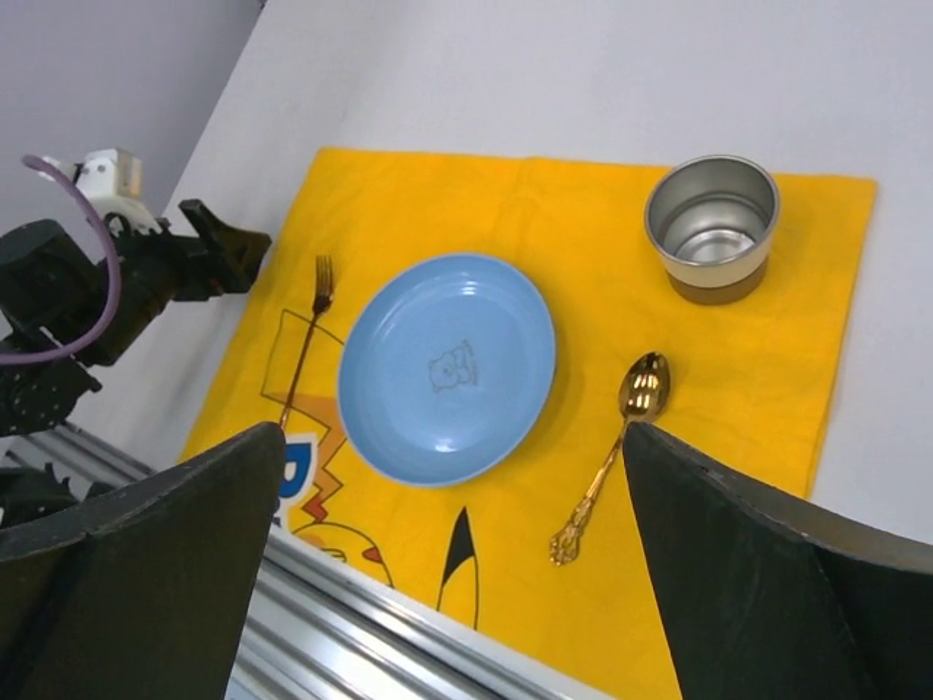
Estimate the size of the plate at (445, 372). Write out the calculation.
True span ≈ 19.6 cm
Opposite edges: (446, 255), (446, 484)
Span in pixels = 484 − 255 = 229 px
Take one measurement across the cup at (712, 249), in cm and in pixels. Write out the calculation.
True span ≈ 9.8 cm
Opposite edges: (712, 156), (712, 304)
Span in pixels = 304 − 156 = 148 px
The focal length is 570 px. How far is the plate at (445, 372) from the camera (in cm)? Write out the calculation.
Distance = focal length × true span ÷ span in pixels = 570 × 19.6 ÷ 229 = 48.8 cm
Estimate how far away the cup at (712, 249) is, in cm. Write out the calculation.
Distance = focal length × true span ÷ span in pixels = 570 × 9.8 ÷ 148 = 37.7 cm
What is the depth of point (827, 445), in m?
0.352
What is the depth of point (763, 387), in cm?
37.7
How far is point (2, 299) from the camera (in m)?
0.413
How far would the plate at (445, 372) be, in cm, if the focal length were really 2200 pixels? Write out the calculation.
Distance = focal length × true span ÷ span in pixels = 2200 × 19.6 ÷ 229 = 188.3 cm
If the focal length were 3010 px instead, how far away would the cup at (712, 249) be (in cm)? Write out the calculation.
Distance = focal length × true span ÷ span in pixels = 3010 × 9.8 ÷ 148 = 199.3 cm
